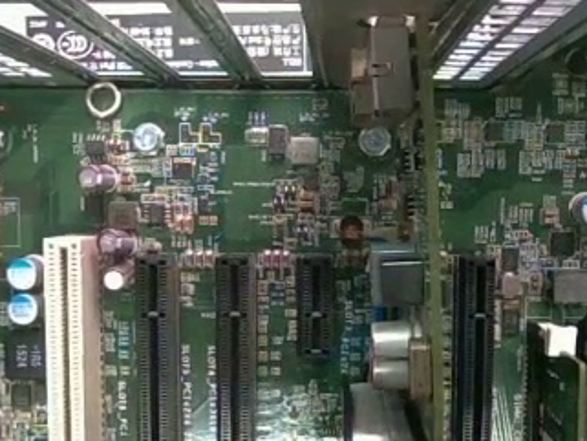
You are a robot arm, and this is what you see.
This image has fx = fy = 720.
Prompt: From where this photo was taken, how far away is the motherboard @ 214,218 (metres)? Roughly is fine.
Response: 0.19

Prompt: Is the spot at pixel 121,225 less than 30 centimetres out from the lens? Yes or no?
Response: Yes

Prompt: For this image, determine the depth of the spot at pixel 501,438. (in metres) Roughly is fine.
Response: 0.18

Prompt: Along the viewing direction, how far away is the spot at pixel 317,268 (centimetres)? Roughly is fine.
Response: 18

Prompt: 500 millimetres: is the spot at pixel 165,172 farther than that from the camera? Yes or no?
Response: No

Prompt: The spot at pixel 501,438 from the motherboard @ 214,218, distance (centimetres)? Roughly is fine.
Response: 9

